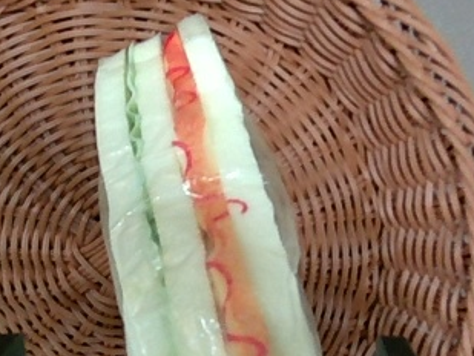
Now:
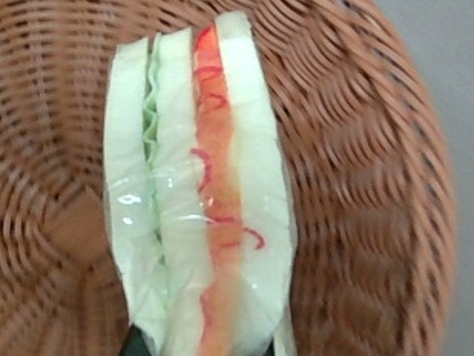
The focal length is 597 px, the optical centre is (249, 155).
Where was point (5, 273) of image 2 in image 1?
[41, 293]
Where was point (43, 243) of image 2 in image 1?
[82, 262]
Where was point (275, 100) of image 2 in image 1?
[320, 121]
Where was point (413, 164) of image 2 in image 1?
[469, 187]
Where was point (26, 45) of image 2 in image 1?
[71, 61]
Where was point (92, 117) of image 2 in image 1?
hidden
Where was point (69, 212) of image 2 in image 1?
hidden
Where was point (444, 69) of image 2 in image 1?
out of view
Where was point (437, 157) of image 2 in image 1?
out of view
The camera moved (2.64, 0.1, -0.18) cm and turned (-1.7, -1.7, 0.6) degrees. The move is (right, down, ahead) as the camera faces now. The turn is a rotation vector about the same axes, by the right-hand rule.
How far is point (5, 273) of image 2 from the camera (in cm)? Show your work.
Match in image 1: (41, 293)
Lens distortion: small
With the camera's turn undone = (41, 293) rotated by (1.7, 1.7, -0.6) degrees = (63, 275)
Parallax in x = 63 - 5 = 58 px
Pixels from centre = 63 - 249 = -186 px
Depth = (focal length · move right - pixels from centre · move ahead) / parallax = (597 · 2.64 - (-186) · (-0.18)) / 58 = (1576.08 - 33.48) / 58 = 1542.6 / 58 = 26.6 cm
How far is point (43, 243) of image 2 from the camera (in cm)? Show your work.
Match in image 1: (82, 262)
Lens distortion: small
With the camera's turn undone = (82, 262) rotated by (1.7, 1.7, -0.6) degrees = (103, 245)
Parallax in x = 103 - 43 = 60 px
Pixels from centre = 103 - 249 = -146 px
Depth = (focal length · move right - pixels from centre · move ahead) / parallax = (597 · 2.64 - (-146) · (-0.18)) / 60 = (1576.08 - 26.28) / 60 = 1549.8 / 60 = 25.8 cm
